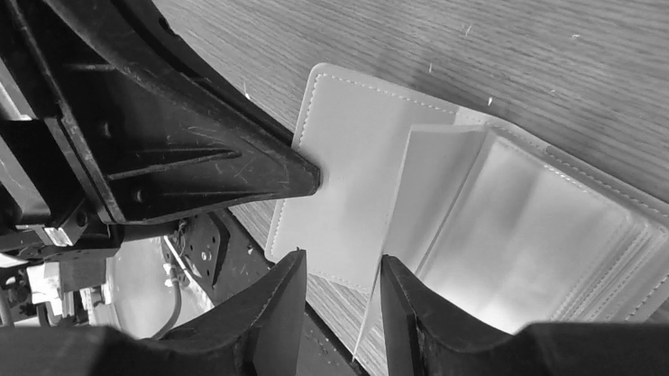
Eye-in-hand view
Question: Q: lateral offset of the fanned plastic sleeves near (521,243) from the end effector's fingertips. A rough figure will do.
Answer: The horizontal offset in the image from the tool tip to the fanned plastic sleeves near (521,243) is 3 inches to the right.

